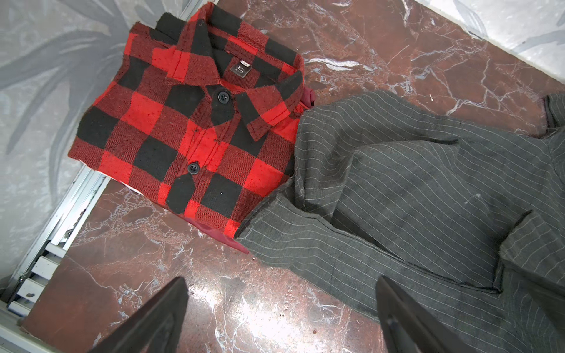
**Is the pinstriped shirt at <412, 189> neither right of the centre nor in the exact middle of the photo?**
no

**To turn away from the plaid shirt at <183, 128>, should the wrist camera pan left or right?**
right

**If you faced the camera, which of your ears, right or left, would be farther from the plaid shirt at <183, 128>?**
left

